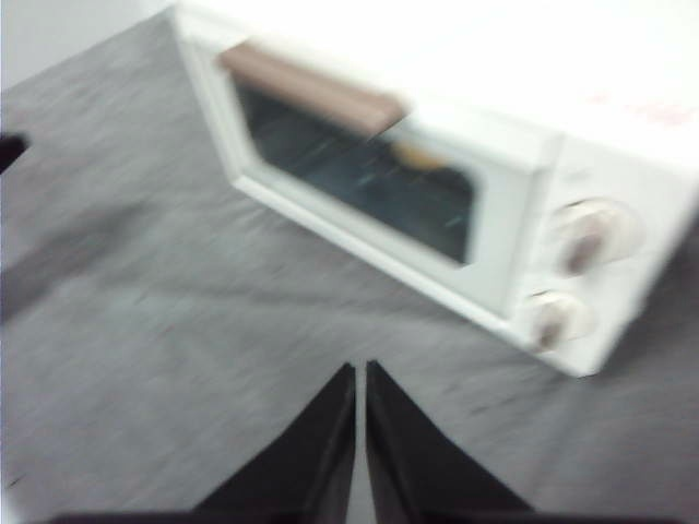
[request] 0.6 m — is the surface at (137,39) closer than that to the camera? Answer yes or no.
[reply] No
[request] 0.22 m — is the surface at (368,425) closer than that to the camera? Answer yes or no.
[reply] Yes
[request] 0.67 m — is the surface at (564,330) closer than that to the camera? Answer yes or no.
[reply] Yes
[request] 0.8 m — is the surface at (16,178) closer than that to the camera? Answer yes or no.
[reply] Yes
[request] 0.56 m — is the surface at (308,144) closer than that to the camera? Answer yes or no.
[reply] Yes
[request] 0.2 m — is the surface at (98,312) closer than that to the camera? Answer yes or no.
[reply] No
